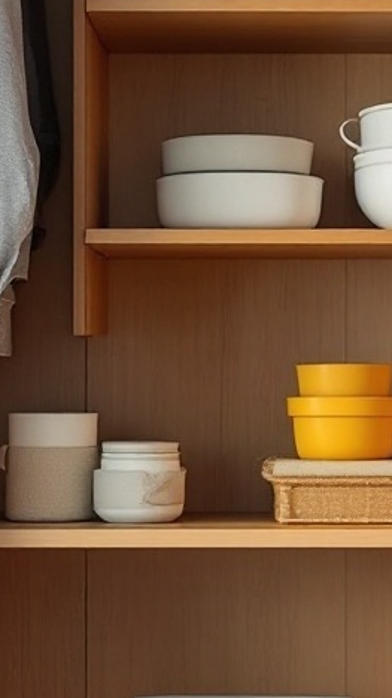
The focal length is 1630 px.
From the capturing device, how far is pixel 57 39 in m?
2.99

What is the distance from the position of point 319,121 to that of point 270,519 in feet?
2.39

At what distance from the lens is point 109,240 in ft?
8.64

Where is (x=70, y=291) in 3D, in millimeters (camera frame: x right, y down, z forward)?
(-226, -103, 2960)

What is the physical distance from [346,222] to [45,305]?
0.57m

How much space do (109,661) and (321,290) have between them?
771 mm

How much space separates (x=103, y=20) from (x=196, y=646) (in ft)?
3.65

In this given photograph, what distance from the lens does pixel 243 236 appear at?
8.64 ft

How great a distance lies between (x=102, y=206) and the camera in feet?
9.51

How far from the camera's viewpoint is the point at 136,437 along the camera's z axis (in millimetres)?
2947

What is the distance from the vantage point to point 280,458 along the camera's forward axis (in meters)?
2.77

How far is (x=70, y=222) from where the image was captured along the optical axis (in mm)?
2966

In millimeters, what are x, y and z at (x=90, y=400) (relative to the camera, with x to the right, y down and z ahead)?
(-191, 93, 2959)

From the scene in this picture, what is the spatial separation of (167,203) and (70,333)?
0.35 meters

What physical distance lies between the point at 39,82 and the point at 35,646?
1.01 m

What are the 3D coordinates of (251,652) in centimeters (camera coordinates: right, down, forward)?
(10, 55, 293)

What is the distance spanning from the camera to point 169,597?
2.95m

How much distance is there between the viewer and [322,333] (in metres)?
2.95
